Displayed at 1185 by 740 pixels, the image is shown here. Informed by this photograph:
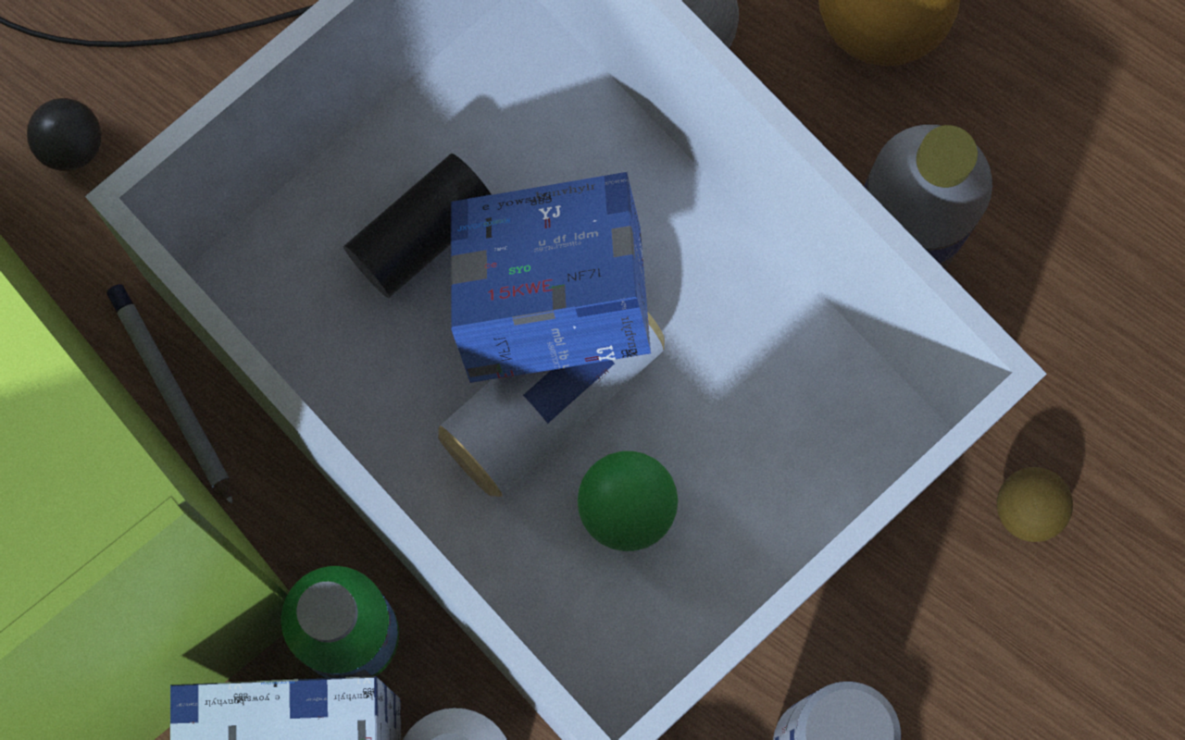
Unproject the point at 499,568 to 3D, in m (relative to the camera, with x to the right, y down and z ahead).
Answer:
(-0.053, 0.114, 1.261)

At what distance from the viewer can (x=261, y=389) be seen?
111.1 centimetres

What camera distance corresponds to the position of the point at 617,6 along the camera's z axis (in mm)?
1211

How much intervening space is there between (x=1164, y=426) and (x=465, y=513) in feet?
1.349

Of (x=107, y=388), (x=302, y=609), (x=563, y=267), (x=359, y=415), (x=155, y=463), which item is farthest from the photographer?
(x=359, y=415)

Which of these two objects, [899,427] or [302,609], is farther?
[899,427]

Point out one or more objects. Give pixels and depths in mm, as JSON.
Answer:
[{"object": "bottle", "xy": [933, 186], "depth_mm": 1158}, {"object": "pen", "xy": [169, 389], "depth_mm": 1272}]

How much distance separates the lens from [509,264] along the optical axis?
1.210 m

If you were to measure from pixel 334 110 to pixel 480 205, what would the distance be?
0.342 feet

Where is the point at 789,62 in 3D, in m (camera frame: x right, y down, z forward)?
(0.119, -0.186, 1.331)

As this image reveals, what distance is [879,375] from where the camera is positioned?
1.288 m

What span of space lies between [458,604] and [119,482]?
0.886ft

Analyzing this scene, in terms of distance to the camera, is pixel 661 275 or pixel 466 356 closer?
pixel 466 356

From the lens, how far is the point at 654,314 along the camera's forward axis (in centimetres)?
129.4

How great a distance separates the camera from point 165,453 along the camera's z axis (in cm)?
106.1

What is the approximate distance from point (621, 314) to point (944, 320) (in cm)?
17.2

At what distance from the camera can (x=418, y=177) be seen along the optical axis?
1.309m

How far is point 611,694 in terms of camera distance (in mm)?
1247
